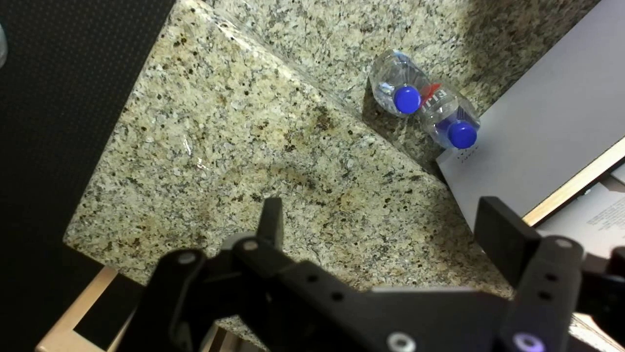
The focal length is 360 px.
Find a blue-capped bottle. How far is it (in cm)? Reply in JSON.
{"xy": [400, 82], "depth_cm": 44.1}
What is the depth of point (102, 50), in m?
1.405
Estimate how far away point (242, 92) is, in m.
0.489
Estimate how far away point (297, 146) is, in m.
0.520
